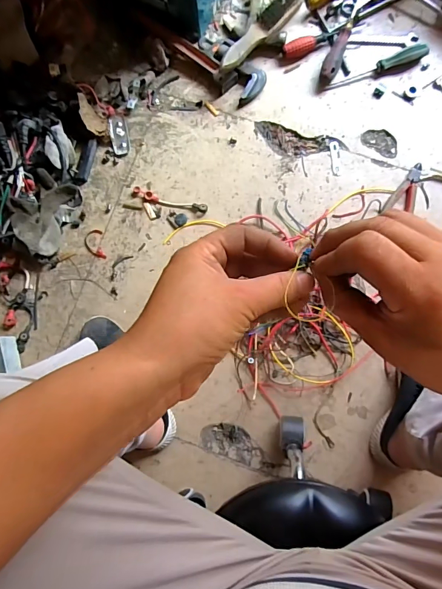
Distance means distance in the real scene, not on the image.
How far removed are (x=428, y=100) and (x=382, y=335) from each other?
0.689 m

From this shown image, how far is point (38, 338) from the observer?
0.689m

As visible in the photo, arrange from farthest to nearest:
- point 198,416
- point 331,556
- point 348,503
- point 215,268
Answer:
point 198,416 > point 348,503 > point 331,556 > point 215,268

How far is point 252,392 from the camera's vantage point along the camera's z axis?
66.0 centimetres

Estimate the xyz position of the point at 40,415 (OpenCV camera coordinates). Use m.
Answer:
(-0.088, 0.059, 0.185)

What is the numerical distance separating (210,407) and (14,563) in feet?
1.449

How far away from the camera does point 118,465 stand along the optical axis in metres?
0.325

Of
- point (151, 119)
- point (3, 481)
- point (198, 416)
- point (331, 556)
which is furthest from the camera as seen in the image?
point (151, 119)

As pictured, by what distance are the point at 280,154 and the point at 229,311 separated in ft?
1.902

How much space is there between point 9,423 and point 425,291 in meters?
0.215

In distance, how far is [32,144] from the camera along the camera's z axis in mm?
682

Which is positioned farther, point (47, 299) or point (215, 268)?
point (47, 299)

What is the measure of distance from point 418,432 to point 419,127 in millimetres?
542

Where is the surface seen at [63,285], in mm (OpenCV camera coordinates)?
(-292, -16, 703)

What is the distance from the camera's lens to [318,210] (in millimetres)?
698

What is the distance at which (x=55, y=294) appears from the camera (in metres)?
0.703

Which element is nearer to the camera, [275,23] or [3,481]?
[3,481]

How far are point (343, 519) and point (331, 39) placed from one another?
0.808 m

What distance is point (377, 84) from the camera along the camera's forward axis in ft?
2.348

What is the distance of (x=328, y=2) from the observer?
2.382ft

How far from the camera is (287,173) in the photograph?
706 mm

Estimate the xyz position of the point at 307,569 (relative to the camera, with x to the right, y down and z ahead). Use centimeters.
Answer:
(7.1, 22.7, 31.2)

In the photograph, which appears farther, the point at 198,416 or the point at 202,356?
the point at 198,416
